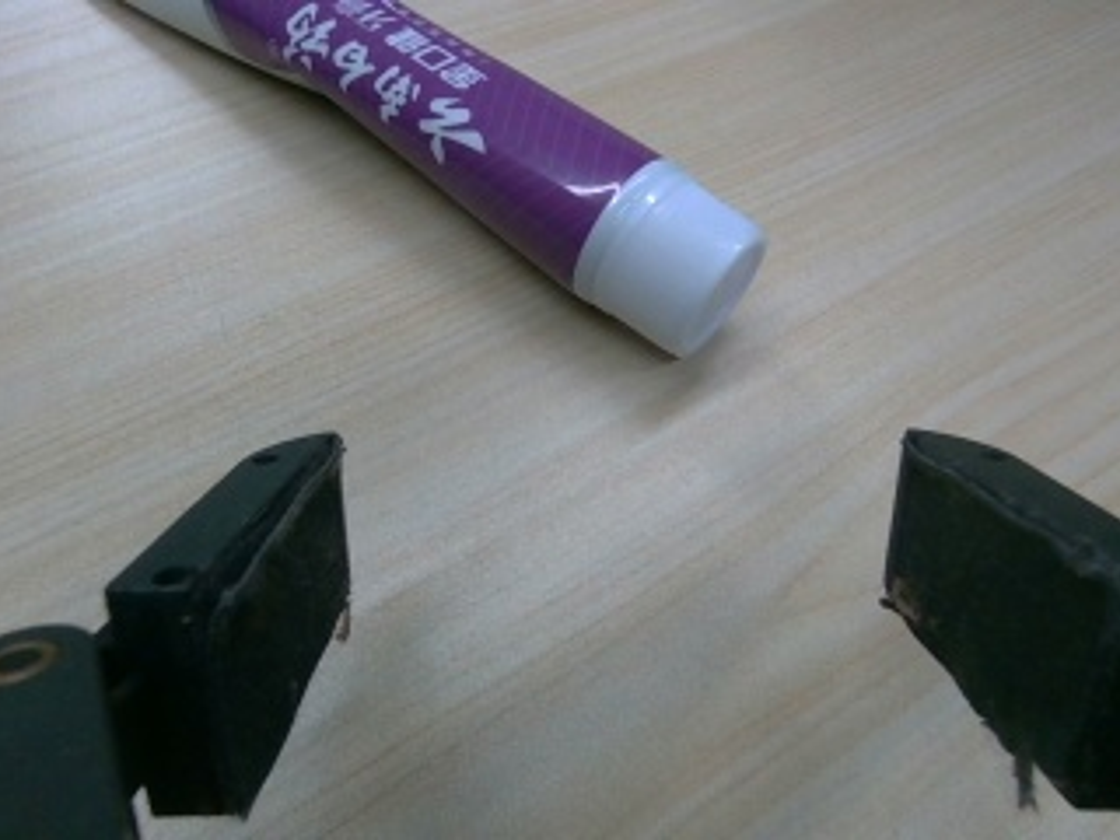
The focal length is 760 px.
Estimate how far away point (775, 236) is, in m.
0.167
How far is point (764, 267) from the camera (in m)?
0.162
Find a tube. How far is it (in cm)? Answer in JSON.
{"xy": [572, 190], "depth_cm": 13.2}
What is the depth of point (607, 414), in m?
0.141
